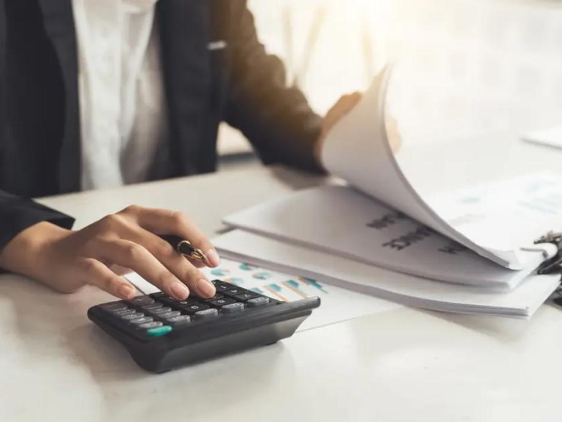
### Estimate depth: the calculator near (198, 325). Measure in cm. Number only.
76.6

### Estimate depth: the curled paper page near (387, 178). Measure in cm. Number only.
97.1

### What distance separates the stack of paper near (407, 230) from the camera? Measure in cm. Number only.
99.6

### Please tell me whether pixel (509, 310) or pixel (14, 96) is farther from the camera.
pixel (14, 96)

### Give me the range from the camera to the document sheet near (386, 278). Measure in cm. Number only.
91.8

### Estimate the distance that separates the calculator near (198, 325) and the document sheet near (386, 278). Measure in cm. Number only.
21.2

